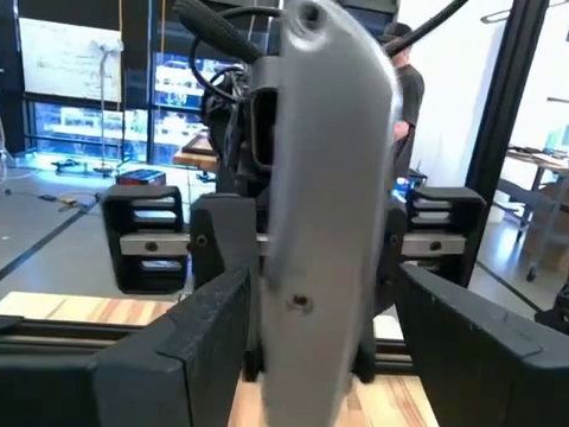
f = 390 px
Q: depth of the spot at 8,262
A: 100.0in.
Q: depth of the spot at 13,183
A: 159.1in.
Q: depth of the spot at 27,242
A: 112.2in.
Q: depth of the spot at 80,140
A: 166.1in.
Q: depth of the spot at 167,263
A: 8.1in.
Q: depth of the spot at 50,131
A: 164.5in.
